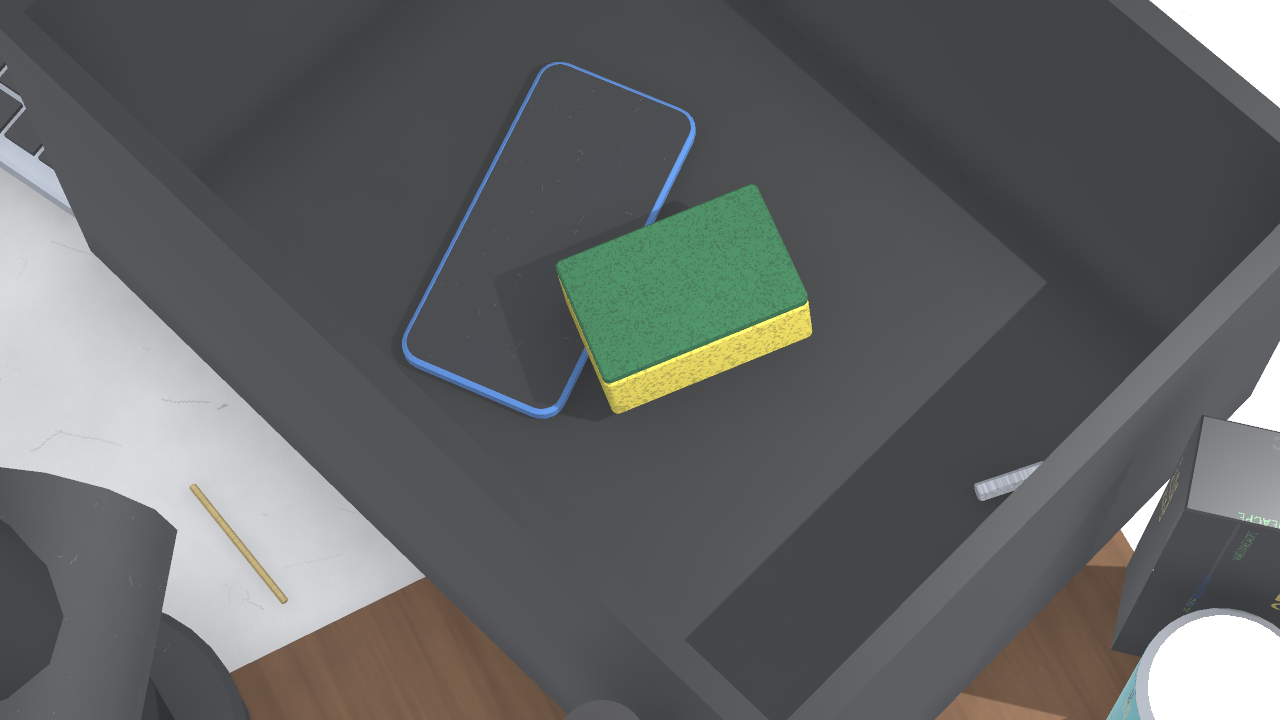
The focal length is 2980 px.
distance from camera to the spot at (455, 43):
1.32 m
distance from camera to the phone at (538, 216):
1.28 m
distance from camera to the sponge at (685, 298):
1.22 m
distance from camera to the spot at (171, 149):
1.25 m
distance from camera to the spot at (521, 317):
1.26 m
